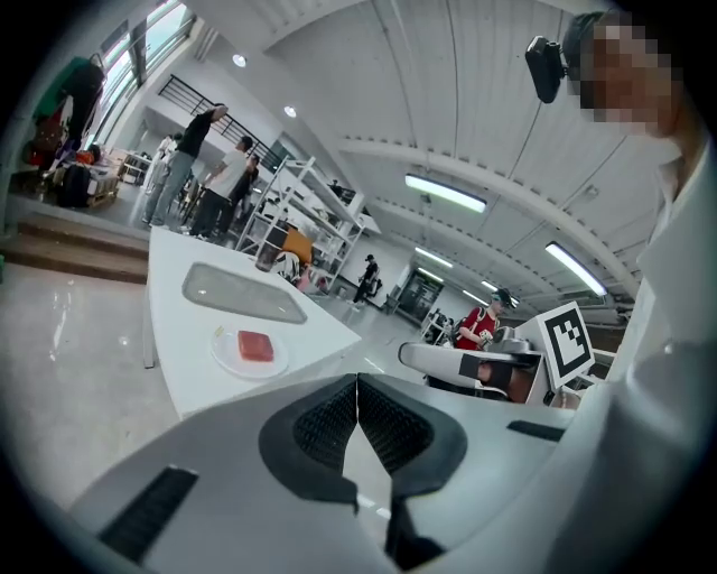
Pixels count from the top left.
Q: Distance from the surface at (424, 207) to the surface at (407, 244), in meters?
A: ~1.719 m
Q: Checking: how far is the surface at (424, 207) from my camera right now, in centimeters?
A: It's about 327.8 cm away.
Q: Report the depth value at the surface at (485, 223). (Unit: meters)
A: 2.490 m.
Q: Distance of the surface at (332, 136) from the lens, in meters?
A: Looks like 2.236 m.
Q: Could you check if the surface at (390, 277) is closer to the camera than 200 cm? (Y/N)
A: N
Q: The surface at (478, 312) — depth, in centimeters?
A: Close to 161.6 cm.
